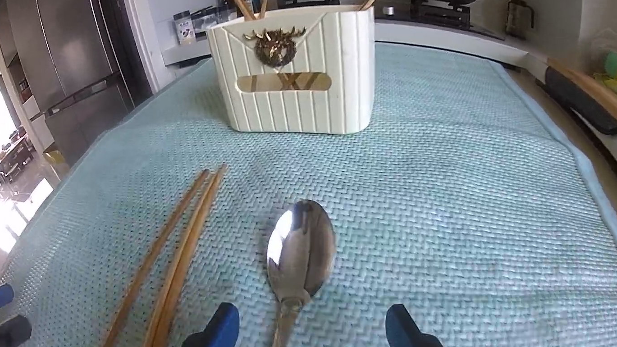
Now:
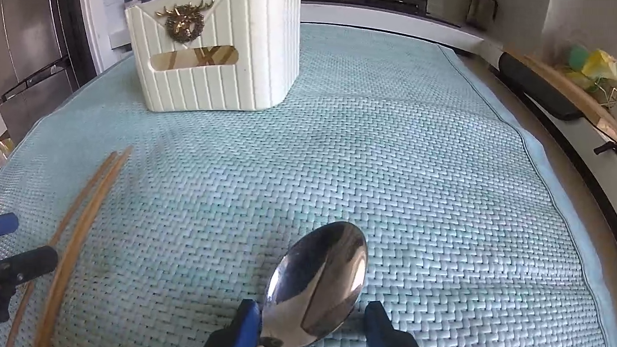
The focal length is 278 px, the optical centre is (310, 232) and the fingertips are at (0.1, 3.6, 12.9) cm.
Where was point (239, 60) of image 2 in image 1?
[332, 87]
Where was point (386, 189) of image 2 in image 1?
[474, 212]
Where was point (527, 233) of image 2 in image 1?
[583, 246]
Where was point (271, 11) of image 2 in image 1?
[361, 40]
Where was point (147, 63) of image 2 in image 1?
[233, 84]
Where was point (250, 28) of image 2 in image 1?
[342, 56]
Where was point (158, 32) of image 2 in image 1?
[247, 55]
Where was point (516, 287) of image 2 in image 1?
[576, 293]
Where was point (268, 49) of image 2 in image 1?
[358, 77]
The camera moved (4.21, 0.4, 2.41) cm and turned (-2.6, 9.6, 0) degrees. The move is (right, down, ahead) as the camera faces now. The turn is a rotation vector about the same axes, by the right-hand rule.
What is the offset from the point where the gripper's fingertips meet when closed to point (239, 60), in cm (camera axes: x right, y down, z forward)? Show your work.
Same point in image 1: (332, 87)
Lens distortion: too large to triangulate
Estimated depth ≈ 19.7 cm
Right of the camera ≈ -6.1 cm
Down from the camera ≈ -14.6 cm
From the fingertips = (right, down, depth) − fingertips = (-6.1, -14.6, 19.7) − (0.1, 3.6, 12.9) = (-6.2, -18.2, 6.8) cm
Would the fingertips close on that exact spot? no
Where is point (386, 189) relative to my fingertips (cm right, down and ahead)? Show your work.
Same point in image 1: (474, 212)
Lens distortion: too large to triangulate
Estimated depth ≈ 17.9 cm
Right of the camera ≈ 5.1 cm
Down from the camera ≈ -2.9 cm
From the fingertips = (right, down, depth) − fingertips = (5.1, -2.9, 17.9) − (0.1, 3.6, 12.9) = (5.0, -6.5, 5.0) cm
Would the fingertips close on that exact spot? no
